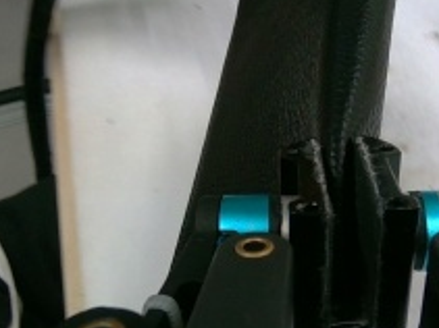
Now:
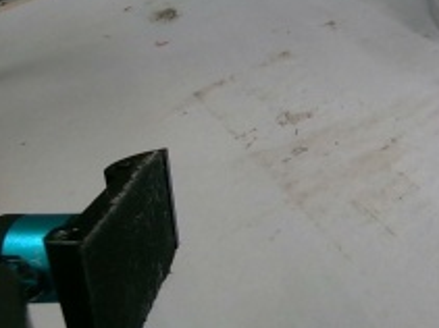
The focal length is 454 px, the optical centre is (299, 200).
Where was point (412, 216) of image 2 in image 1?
out of view
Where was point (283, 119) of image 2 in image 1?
hidden
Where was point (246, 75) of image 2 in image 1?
hidden
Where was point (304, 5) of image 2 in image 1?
[409, 5]
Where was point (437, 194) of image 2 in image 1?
out of view
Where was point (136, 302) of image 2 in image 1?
on the gripper
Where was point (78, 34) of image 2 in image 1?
out of view
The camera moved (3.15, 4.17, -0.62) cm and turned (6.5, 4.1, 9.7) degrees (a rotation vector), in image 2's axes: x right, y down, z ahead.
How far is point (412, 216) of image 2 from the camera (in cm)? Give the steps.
In image 1: out of view, so can't triangulate
Depth by eye ≈ 20.3 cm
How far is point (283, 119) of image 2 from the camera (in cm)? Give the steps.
In image 1: hidden, so can't triangulate
Depth by eye ≈ 26.8 cm
